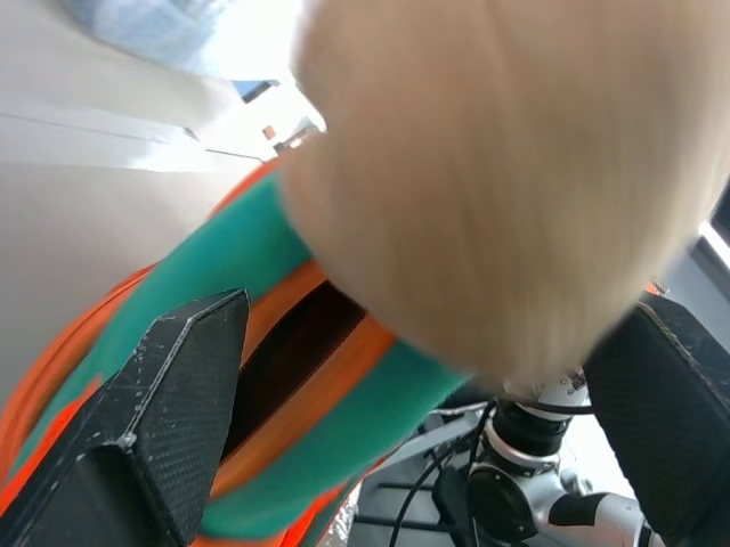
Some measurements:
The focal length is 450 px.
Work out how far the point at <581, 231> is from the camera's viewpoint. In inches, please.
around 2.4 inches
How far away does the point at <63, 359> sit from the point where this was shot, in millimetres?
around 131 millimetres
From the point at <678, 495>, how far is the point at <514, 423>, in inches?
around 12.1 inches
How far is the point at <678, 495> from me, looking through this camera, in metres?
around 0.065 metres
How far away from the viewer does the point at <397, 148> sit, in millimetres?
around 60 millimetres
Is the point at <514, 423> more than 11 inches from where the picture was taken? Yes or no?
yes
